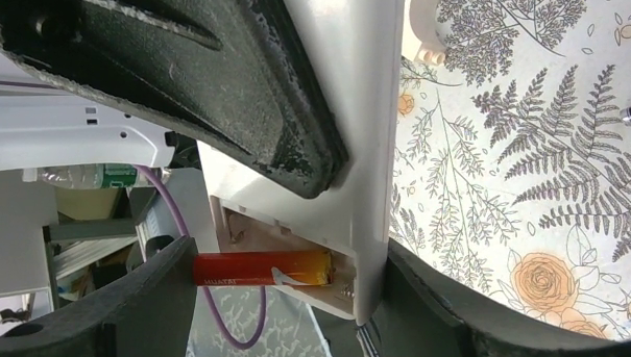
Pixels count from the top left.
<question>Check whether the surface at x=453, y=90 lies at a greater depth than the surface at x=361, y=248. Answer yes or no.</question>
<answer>Yes</answer>
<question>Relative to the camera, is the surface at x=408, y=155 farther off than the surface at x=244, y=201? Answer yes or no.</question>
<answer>Yes</answer>
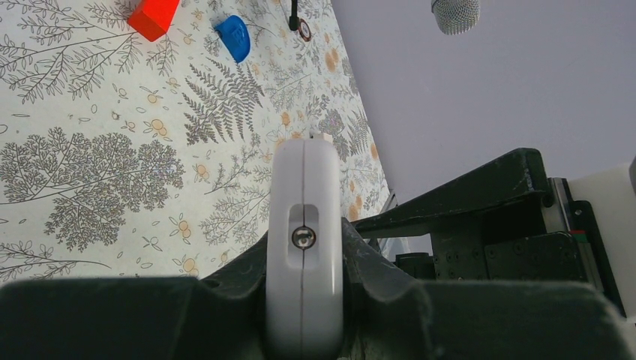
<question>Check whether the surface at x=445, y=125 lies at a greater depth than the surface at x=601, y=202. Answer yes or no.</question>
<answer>Yes</answer>
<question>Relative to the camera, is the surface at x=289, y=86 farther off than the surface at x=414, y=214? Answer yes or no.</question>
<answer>Yes</answer>
